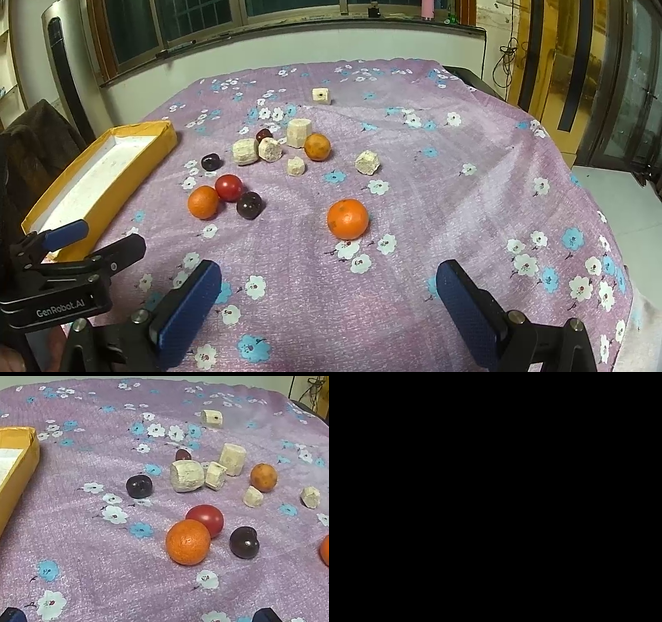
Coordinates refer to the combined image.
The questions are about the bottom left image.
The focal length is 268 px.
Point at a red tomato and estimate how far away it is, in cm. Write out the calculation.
Location: (207, 519)
Edges: (193, 507), (222, 529)
Apparent size = √((222 − 193)² + (529 − 507)²) = 36 px
Actual size ≈ 3.1 cm
Depth = focal length × actual size / apparent size = 268 × 3.1 / 36 = 23.1 cm
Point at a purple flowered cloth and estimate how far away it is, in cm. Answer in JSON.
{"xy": [99, 586], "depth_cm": 18.6}
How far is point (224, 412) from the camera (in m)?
0.452
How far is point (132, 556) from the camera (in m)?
0.208
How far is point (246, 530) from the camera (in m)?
0.207
